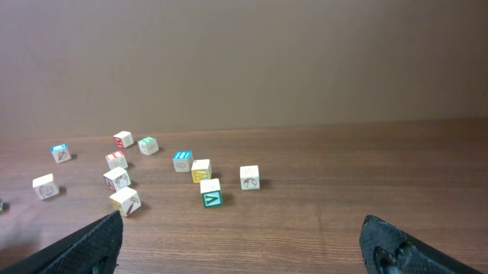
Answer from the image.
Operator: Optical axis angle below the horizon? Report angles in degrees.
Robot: 26 degrees.
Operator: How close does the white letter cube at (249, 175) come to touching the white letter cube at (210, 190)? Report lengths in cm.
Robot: 4 cm.
